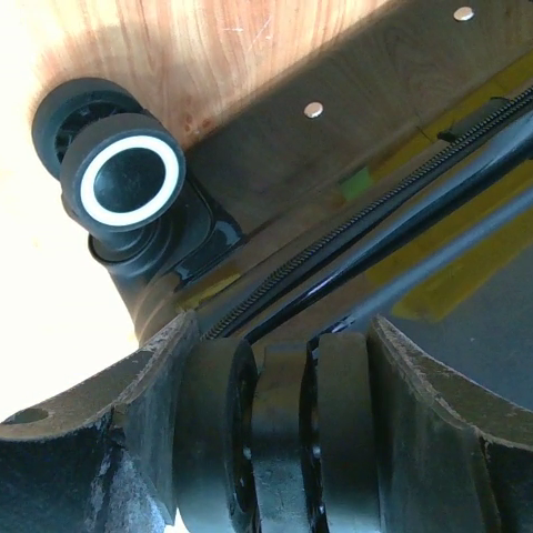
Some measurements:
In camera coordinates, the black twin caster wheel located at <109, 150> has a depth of 19.6 cm.
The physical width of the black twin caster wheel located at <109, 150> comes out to 5.3 cm.
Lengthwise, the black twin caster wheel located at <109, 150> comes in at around 8.7 cm.
